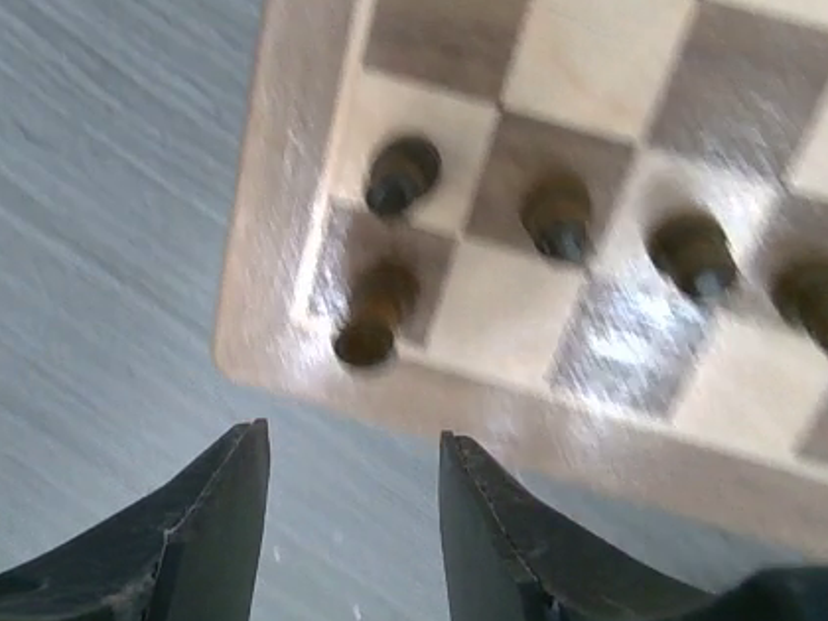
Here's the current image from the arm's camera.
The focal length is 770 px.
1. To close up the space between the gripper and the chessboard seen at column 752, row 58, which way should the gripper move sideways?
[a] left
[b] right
b
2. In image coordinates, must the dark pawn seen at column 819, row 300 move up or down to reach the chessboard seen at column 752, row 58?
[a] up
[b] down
a
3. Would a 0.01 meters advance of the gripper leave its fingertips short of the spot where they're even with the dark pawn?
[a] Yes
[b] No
a
